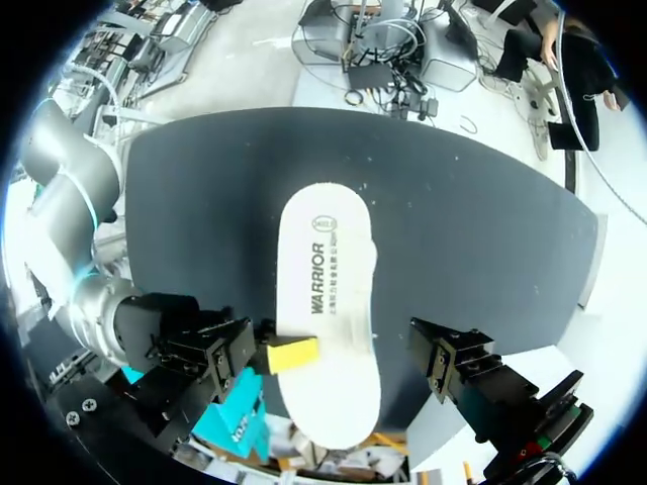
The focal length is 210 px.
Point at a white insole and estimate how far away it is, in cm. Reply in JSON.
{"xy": [327, 248], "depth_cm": 14.8}
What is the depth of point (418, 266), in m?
0.284
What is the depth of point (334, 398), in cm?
14.8
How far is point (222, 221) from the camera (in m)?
0.307
